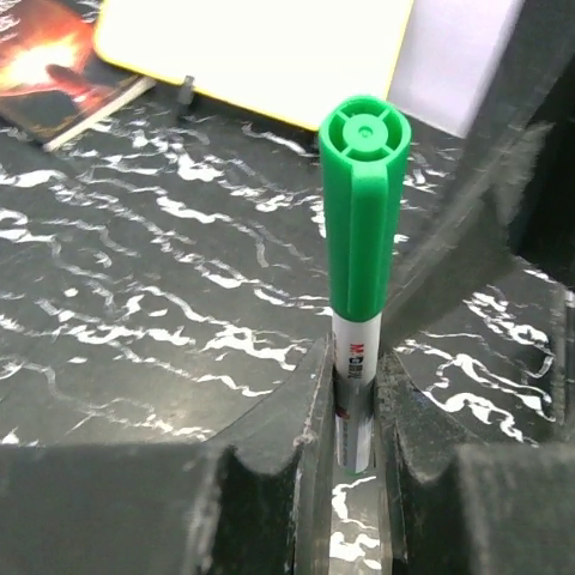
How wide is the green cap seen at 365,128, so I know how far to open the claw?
1.1 cm
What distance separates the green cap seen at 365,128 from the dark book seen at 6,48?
59.2 cm
